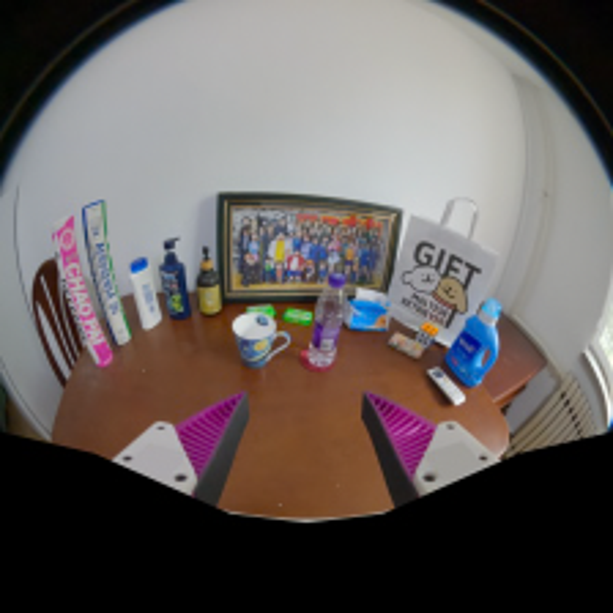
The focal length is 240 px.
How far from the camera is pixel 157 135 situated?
46.1 cm

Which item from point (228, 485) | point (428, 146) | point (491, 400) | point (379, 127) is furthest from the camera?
point (428, 146)

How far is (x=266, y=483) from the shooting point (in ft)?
1.029

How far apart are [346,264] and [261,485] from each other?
2.247 ft

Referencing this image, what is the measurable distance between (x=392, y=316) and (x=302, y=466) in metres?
0.580

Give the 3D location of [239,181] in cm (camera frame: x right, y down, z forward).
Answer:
(-20.6, -37.1, 63.1)

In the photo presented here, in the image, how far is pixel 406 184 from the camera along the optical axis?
0.743 metres

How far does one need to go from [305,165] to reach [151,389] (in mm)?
741

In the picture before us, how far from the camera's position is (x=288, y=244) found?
28.35 inches

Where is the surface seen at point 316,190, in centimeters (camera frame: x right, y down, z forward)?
(2.6, -36.6, 70.1)

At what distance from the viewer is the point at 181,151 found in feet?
1.720

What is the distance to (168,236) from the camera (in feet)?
2.165

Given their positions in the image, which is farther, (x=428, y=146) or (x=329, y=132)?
(x=428, y=146)

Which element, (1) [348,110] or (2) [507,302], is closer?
(1) [348,110]

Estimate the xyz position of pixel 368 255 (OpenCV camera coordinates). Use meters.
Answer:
(0.207, -0.170, 0.797)

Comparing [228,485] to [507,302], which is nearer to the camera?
[228,485]

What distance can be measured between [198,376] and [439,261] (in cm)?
70.3

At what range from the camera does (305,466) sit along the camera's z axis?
0.350 meters

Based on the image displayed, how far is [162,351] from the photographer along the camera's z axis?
20.67 inches

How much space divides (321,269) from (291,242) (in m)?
0.136

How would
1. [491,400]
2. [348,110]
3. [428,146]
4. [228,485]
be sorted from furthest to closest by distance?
[428,146] > [348,110] > [491,400] > [228,485]

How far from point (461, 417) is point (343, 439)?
1.035 ft

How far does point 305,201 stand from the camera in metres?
0.660
